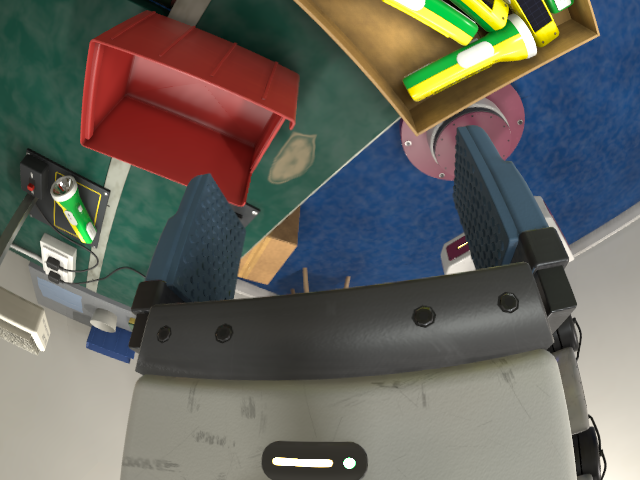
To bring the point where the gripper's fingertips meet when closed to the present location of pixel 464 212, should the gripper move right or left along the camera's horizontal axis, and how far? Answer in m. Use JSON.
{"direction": "right", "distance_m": 0.048}

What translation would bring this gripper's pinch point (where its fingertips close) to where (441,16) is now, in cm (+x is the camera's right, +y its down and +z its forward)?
(12.4, -21.7, 14.9)

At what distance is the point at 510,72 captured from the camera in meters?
0.318

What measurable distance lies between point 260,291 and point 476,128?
7.643 feet

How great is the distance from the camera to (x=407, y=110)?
412 mm

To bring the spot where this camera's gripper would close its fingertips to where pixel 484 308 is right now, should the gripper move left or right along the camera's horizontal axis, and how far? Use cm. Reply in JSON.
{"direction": "right", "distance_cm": 2.6}

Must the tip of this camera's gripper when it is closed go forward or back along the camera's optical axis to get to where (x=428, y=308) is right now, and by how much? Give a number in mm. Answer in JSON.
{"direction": "back", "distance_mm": 68}

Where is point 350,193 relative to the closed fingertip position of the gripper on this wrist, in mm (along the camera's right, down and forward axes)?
(143, -206, 1465)

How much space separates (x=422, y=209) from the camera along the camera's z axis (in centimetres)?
166.8

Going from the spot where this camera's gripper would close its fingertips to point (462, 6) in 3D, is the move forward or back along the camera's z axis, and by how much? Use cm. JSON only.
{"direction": "forward", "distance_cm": 14.3}

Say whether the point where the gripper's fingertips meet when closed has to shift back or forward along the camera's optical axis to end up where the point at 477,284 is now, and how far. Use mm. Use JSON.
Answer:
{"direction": "back", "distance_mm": 68}

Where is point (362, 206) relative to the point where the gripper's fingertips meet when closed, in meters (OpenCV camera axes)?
(0.211, -0.149, 1.535)

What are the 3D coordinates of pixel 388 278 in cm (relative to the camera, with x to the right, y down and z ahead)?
(47.2, 26.5, 221.9)

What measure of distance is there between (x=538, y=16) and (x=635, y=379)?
213.3 centimetres

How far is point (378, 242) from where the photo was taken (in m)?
1.900

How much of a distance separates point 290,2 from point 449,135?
0.961 meters

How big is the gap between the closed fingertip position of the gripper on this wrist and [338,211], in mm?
1577

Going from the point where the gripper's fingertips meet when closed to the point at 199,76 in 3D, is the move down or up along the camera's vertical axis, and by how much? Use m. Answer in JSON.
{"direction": "up", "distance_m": 0.134}

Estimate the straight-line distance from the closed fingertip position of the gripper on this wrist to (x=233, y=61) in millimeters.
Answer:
283

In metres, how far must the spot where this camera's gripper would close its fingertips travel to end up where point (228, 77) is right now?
0.242
